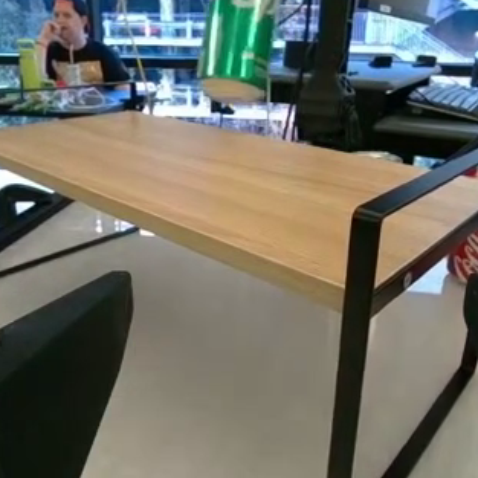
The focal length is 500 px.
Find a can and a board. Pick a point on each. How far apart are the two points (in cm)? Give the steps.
Can: pixel (242, 20), depth: about 43.2 cm
Board: pixel (205, 182), depth: about 32.8 cm
Offset in the image plane: about 15.0 cm
Depth offset = 43.2 - 32.8 = 10.4 cm
Total distance = sqrt(offset in the image plane^2 + depth offset^2) = sqrt(15.0^2 + 10.4^2) = 18.3 cm
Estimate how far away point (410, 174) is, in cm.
35.1
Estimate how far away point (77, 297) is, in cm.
9.1
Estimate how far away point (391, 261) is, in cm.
21.4
